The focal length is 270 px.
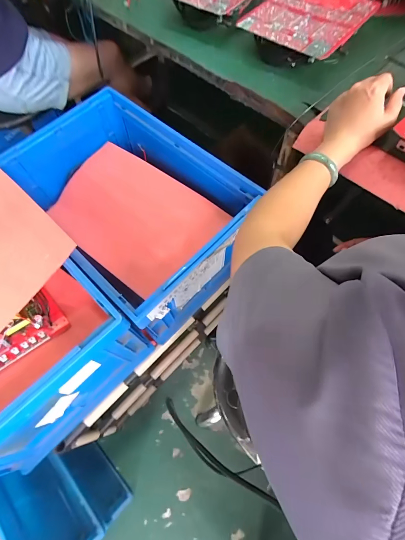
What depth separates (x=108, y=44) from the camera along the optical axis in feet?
3.34

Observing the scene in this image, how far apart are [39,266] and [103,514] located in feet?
2.12

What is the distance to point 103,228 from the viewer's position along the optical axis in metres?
0.67

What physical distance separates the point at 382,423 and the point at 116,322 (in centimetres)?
39.2

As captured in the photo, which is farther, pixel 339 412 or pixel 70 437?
pixel 70 437

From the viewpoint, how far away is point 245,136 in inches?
41.32

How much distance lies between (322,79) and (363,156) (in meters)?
0.20

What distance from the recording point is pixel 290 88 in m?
0.48

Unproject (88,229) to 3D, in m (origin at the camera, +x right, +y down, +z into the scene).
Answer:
(-0.283, -0.101, 0.664)

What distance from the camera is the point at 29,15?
1138mm

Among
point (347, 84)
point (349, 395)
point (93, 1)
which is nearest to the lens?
point (349, 395)

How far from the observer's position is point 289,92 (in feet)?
1.58

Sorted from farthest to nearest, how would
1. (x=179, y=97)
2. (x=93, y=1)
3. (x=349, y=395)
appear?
1. (x=179, y=97)
2. (x=93, y=1)
3. (x=349, y=395)

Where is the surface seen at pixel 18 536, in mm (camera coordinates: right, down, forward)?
(-322, 466, 455)

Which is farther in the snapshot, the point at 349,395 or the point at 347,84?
the point at 347,84

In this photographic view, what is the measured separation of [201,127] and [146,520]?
153.1 centimetres

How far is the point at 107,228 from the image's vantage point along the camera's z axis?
0.66 meters

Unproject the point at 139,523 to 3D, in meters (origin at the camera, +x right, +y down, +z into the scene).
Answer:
(-0.195, 0.781, 0.806)

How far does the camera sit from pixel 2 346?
0.48m

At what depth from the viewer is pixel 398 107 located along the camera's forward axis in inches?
14.47

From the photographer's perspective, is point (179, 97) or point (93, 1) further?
point (179, 97)

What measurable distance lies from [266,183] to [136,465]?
1.18 metres

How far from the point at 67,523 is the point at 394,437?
2.641 feet
